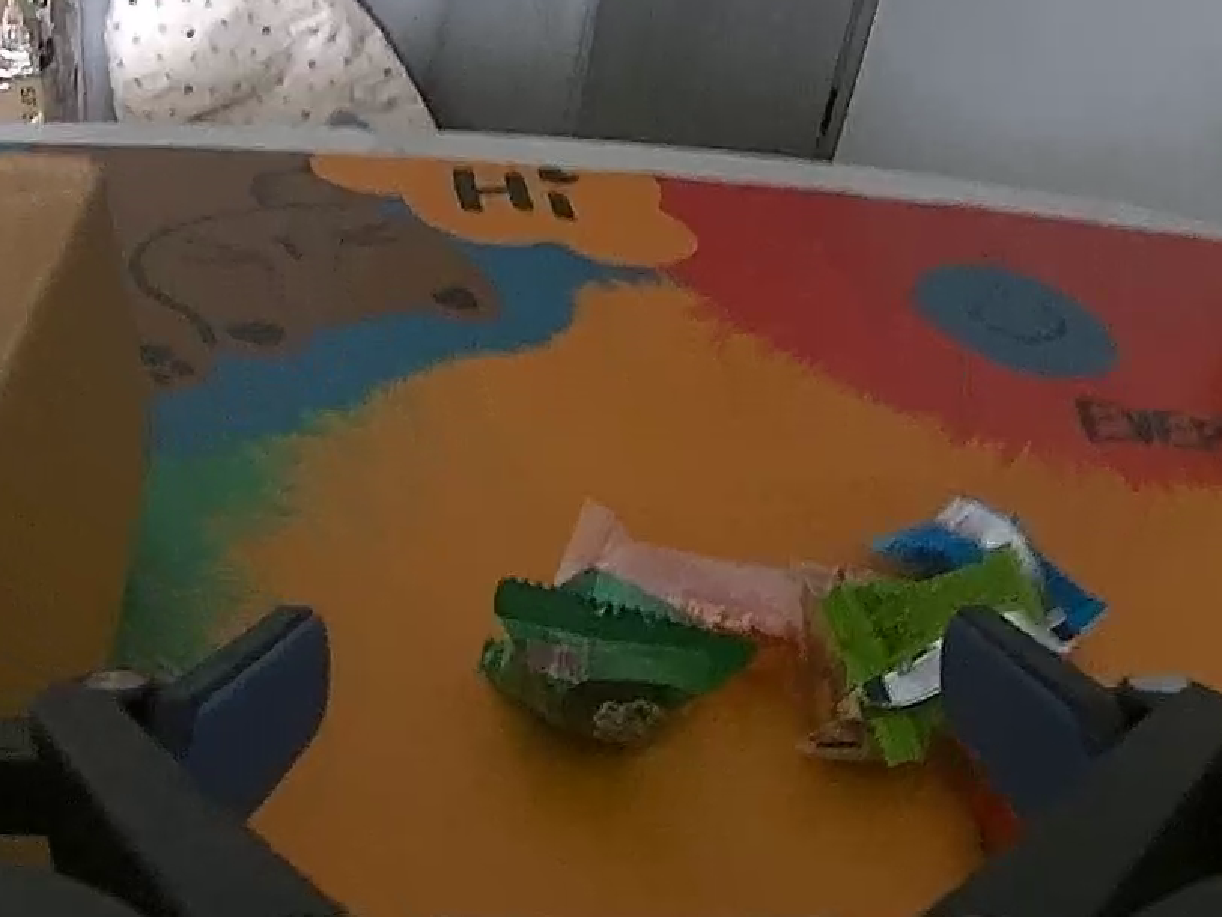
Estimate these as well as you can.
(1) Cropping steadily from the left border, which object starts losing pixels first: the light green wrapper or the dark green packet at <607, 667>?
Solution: the dark green packet
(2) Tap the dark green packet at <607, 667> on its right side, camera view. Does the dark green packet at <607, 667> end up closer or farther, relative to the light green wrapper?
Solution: farther
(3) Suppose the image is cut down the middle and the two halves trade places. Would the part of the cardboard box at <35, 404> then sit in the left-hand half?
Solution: no
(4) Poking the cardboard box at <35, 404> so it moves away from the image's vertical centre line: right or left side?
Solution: right
